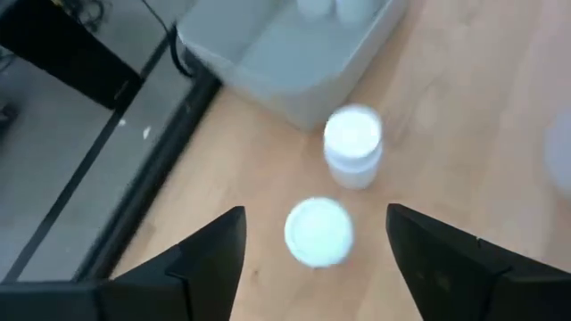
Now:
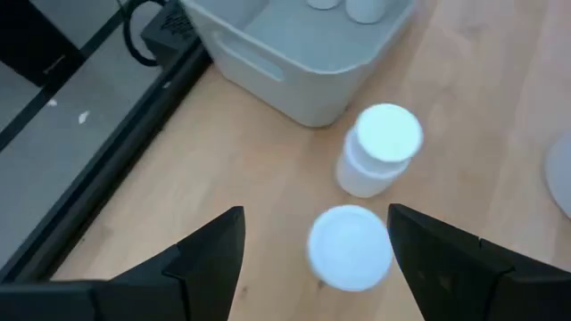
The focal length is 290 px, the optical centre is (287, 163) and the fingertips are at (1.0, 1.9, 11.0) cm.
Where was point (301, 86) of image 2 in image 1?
[286, 101]
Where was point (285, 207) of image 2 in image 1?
[287, 202]
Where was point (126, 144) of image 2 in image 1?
[162, 154]
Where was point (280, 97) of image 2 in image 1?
[274, 109]
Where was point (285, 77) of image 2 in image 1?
[271, 97]
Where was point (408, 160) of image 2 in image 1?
[373, 156]
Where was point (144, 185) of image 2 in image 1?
[178, 188]
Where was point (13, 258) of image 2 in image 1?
[89, 253]
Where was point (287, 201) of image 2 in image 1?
[289, 197]
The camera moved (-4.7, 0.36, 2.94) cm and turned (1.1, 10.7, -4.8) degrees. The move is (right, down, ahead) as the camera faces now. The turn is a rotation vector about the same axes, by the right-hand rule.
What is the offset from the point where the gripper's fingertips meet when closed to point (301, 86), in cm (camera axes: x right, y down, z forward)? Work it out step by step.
In image 1: (286, 101)
Lens distortion: small
Corrected for the turn = (286, 101) rotated by (-1.1, -10.7, 4.8) degrees = (236, 104)
Shift in x = 236 - 301 = -65 px
Pixels from centre = 236 - 287 = -51 px
Depth = (focal length * move right - pixels from centre * move ahead) / shift = (290 * (-4.7) - (-51) * 2.94) / (-65) = (-1363 - (-149.94)) / (-65) = -1213.06 / (-65) = 18.7 cm
Right of the camera = (x - centre x) * depth / focal length = (301 - 287) * 18.7 / 290 = 0.9 cm
Down from the camera = (y - centre y) * depth / focal length = (86 - 163) * 18.7 / 290 = -5.0 cm
From the fingertips = (right, down, depth) - fingertips = (0.9, -5.0, 18.7) - (1.0, 1.9, 11.0) = (-0.1, -6.9, 7.7) cm
Would the fingertips close on that exact spot? no
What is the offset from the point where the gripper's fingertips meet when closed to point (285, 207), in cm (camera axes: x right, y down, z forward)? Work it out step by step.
In image 1: (287, 202)
Lens distortion: small
Corrected for the turn = (287, 202) rotated by (-1.1, -10.7, 4.8) degrees = (229, 206)
Shift in x = 229 - 285 = -56 px
Pixels from centre = 229 - 287 = -58 px
Depth = (focal length * move right - pixels from centre * move ahead) / shift = (290 * (-4.7) - (-58) * 2.94) / (-56) = (-1363 - (-170.52)) / (-56) = -1192.48 / (-56) = 21.3 cm
Right of the camera = (x - centre x) * depth / focal length = (285 - 287) * 21.3 / 290 = -0.1 cm
Down from the camera = (y - centre y) * depth / focal length = (207 - 163) * 21.3 / 290 = 3.2 cm
From the fingertips = (right, down, depth) - fingertips = (-0.1, 3.2, 21.3) - (1.0, 1.9, 11.0) = (-1.1, 1.3, 10.3) cm
Would the fingertips close on that exact spot? no
